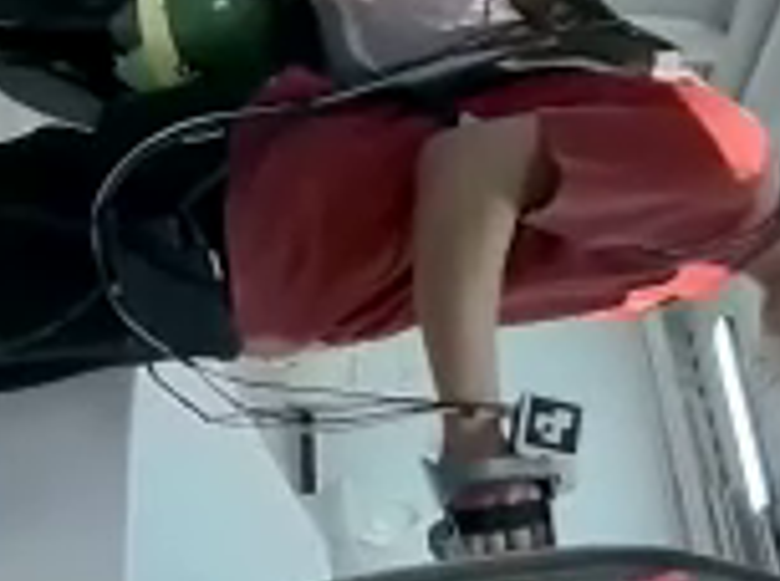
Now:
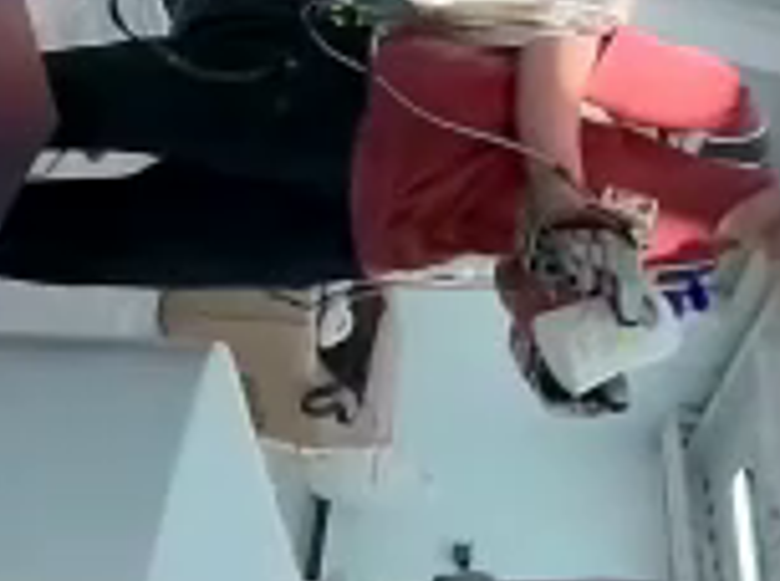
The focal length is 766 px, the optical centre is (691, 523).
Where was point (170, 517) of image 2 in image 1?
[141, 445]
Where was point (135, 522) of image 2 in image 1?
[106, 456]
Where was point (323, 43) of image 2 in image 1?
moved
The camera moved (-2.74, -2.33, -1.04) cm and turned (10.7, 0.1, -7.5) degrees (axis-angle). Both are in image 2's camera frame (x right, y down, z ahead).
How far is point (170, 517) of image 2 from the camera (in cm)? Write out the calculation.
In image 1: (141, 445)
Lens distortion: too large to triangulate
Depth by eye ≈ 92.1 cm
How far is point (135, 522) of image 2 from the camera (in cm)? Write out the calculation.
In image 1: (106, 456)
Lens distortion: too large to triangulate
Depth by eye ≈ 86.8 cm
